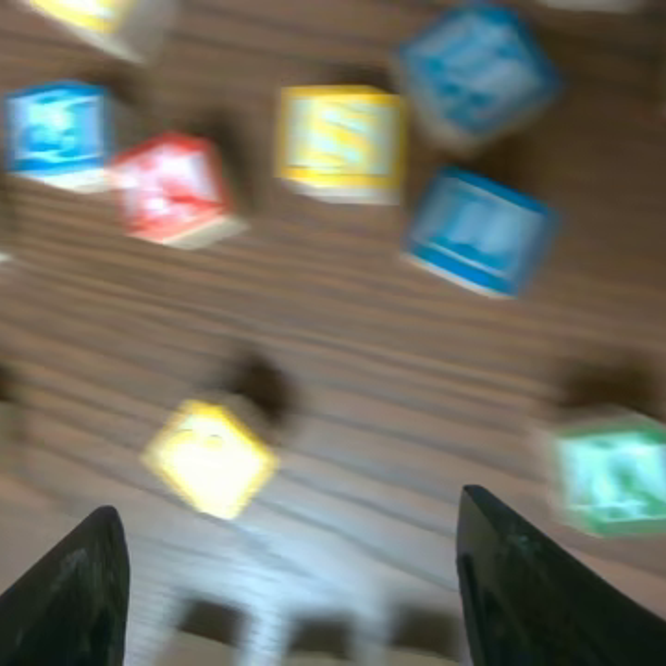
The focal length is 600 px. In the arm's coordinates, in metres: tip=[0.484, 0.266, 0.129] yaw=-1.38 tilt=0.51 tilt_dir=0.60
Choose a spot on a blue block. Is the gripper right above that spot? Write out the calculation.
Blue block: pixel (485, 230)
Spot straight below the gripper: (355, 437)
Error right in the image ≈ 0.043 m
Error up in the image ≈ 0.069 m
Image right, in the arm's axes = (cos(yaw), sin(yaw)) = (cos(-1.38), sin(-1.38)) = (0.190, -0.982)
Image up, in the arm's axes = (-sin(yaw), cos(yaw)) = (0.982, 0.190)
Move = error right × image right + error up × image up = 0.043 × (0.190, -0.982) + 0.069 × (0.982, 0.190) = (0.076, -0.029) m
Goal = tip + move = (0.484, 0.266) + (0.076, -0.029) = (0.560, 0.237) m
Length of the move = √(0.076² + (-0.029)²) = 0.081 m
Lined up (within 0.02 m)? 0.081 ≥ 0.02, so no
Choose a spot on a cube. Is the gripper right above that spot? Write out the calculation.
Cube: pixel (476, 74)
Spot straight below the gripper: (355, 437)
Error right in the image ≈ 0.041 m
Error up in the image ≈ 0.116 m
Image right, in the arm's axes = (cos(yaw), sin(yaw)) = (cos(-1.38), sin(-1.38)) = (0.190, -0.982)
Image up, in the arm's axes = (-sin(yaw), cos(yaw)) = (0.982, 0.190)
Move = error right × image right + error up × image up = 0.041 × (0.190, -0.982) + 0.116 × (0.982, 0.190) = (0.122, -0.018) m
Goal = tip + move = (0.484, 0.266) + (0.122, -0.018) = (0.606, 0.248) m
Length of the move = √(0.122² + (-0.018)²) = 0.123 m
Lined up (within 0.02 m)? 0.123 ≥ 0.02, so no
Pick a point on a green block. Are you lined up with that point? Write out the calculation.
Green block: pixel (620, 454)
Spot straight below the gripper: (355, 437)
Error right in the image ≈ 0.081 m
Error up in the image ≈ 0.002 m
Image right, in the arm's axes = (cos(yaw), sin(yaw)) = (cos(-1.38), sin(-1.38)) = (0.190, -0.982)
Image up, in the arm's axes = (-sin(yaw), cos(yaw)) = (0.982, 0.190)
Move = error right × image right + error up × image up = 0.081 × (0.190, -0.982) + 0.002 × (0.982, 0.190) = (0.017, -0.079) m
Goal = tip + move = (0.484, 0.266) + (0.017, -0.079) = (0.501, 0.187) m
Length of the move = √(0.017² + (-0.079)²) = 0.081 m
Lined up (within 0.02 m)? 0.081 ≥ 0.02, so no
